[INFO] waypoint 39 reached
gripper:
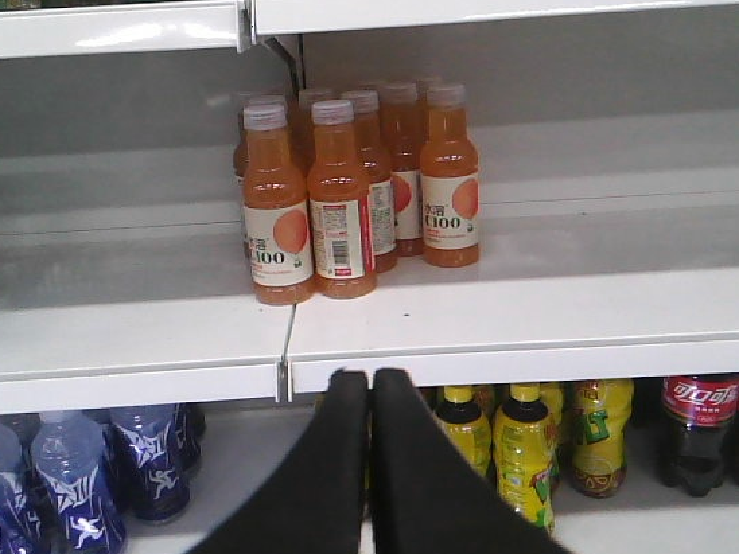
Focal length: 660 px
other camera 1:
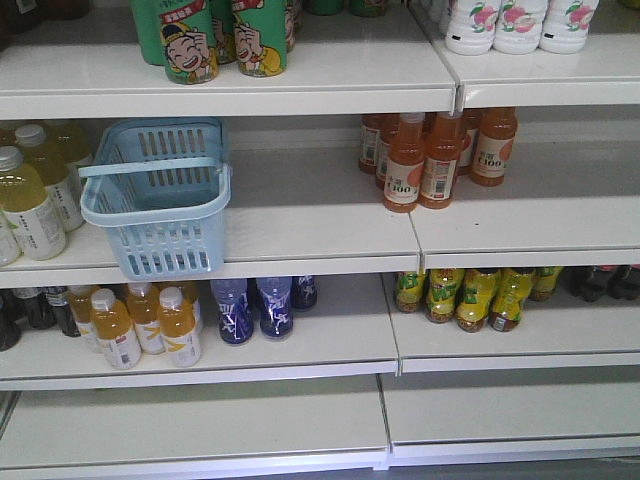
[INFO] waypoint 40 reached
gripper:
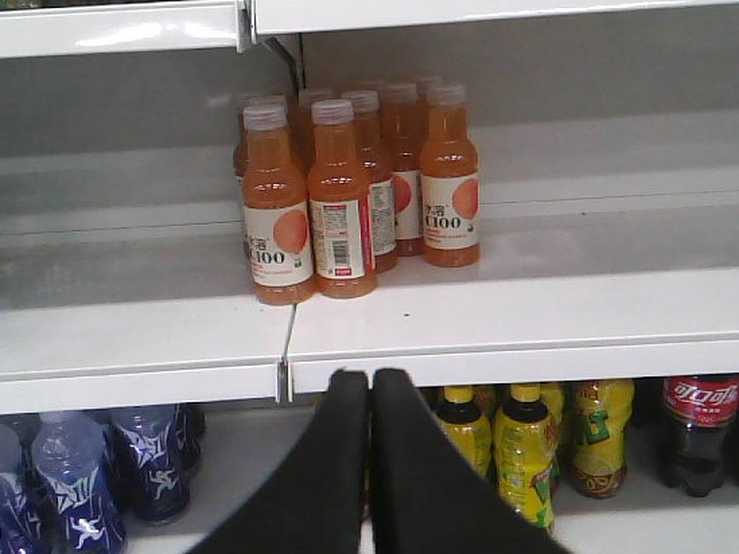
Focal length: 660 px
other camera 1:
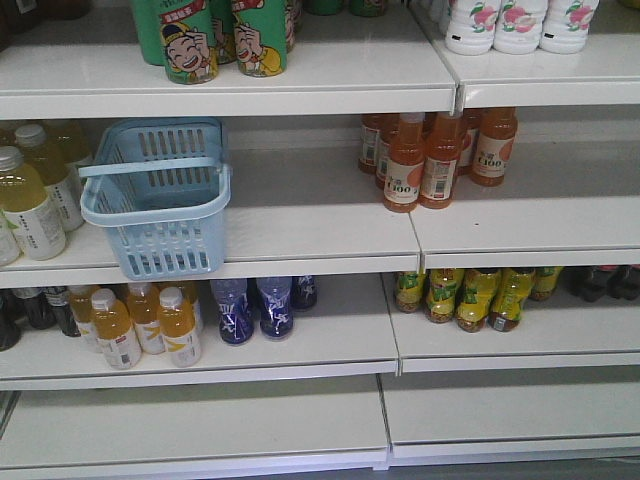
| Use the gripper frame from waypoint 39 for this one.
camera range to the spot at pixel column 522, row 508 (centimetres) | 72.4 |
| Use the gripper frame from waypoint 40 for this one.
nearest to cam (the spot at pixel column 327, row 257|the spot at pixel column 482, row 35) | spot at pixel column 327, row 257 |
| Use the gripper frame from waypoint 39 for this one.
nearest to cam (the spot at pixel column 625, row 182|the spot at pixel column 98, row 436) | spot at pixel column 98, row 436 |
